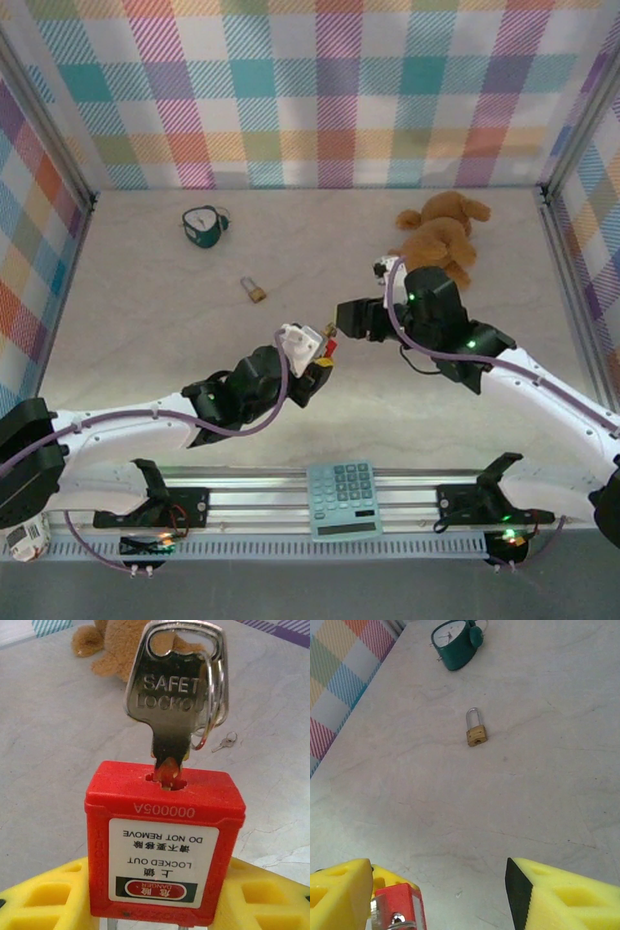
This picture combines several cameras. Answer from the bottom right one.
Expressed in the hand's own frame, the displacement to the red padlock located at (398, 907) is 2.2 centimetres left, 5.2 centimetres down and 2.4 centimetres forward.
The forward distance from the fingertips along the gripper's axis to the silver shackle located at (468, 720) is 35.5 centimetres.
